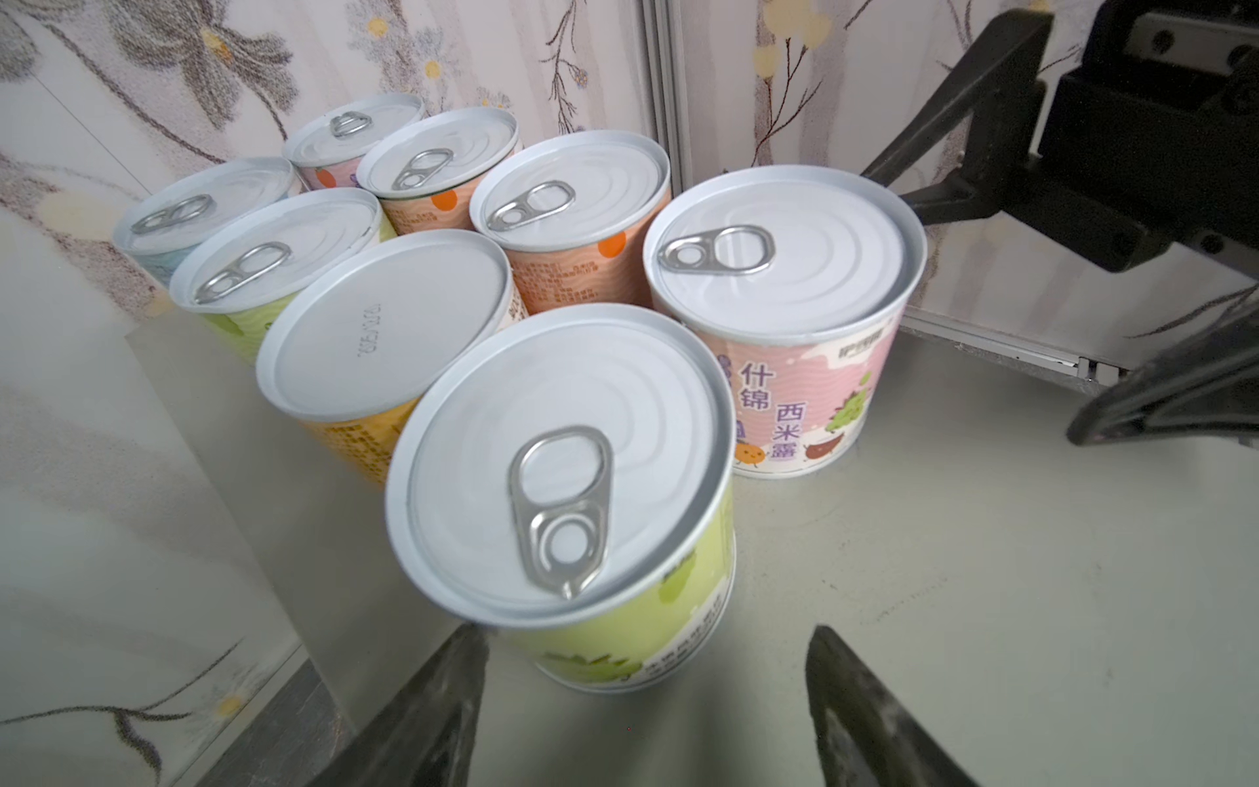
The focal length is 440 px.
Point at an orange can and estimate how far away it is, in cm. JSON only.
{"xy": [570, 203], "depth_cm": 15.6}
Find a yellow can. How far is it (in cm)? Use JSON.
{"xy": [378, 326], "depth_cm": 12.9}
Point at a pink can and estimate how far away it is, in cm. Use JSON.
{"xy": [784, 258], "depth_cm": 12.2}
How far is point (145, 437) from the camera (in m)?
0.35
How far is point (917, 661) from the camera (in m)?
0.11
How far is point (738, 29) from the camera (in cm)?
59.5
